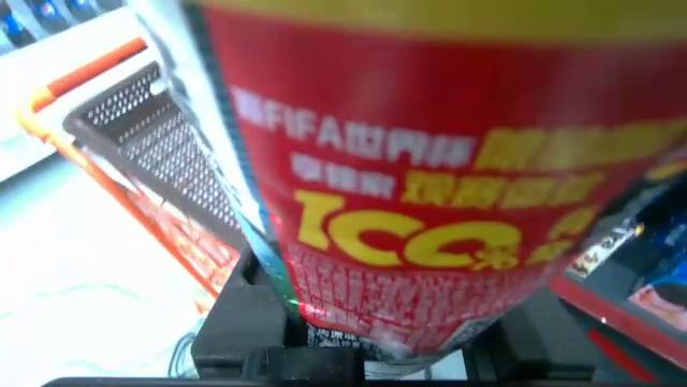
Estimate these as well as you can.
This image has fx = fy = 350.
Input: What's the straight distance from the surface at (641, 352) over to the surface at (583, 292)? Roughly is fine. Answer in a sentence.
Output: The 3D distance between the surface at (641, 352) and the surface at (583, 292) comes to 148 millimetres.
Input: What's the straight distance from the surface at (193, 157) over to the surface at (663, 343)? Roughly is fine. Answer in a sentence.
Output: The 3D distance between the surface at (193, 157) and the surface at (663, 343) comes to 898 millimetres.
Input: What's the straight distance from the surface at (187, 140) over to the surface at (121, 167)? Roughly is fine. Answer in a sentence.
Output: The 3D distance between the surface at (187, 140) and the surface at (121, 167) comes to 100 millimetres.
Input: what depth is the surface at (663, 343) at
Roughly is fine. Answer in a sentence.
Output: The surface at (663, 343) is at a depth of 650 millimetres.
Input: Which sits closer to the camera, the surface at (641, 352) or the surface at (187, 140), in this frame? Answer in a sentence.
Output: Weighing the surface at (641, 352) against the surface at (187, 140) for camera distance, the nearer is the surface at (187, 140).
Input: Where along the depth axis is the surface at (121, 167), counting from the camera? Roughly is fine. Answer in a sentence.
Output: The surface at (121, 167) is at a depth of 479 millimetres.
